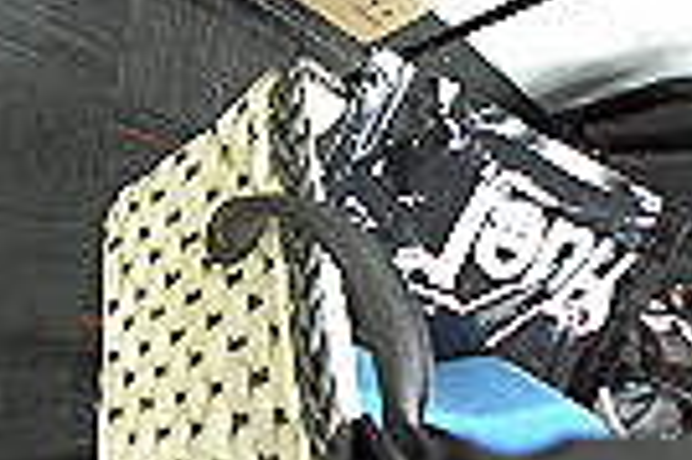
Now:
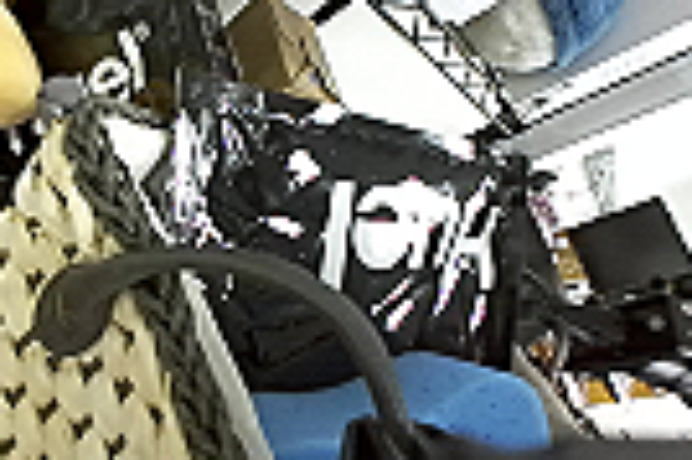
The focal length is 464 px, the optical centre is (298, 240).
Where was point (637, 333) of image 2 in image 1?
out of view
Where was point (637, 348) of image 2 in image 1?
out of view
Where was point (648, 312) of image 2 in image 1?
out of view
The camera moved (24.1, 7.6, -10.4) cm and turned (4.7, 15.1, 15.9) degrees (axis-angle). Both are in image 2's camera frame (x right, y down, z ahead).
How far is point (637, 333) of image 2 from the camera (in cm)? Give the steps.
Match in image 1: out of view, so can't triangulate
Depth: about 37.8 cm
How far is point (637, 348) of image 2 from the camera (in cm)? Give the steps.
Match in image 1: out of view, so can't triangulate
Depth: about 37.5 cm
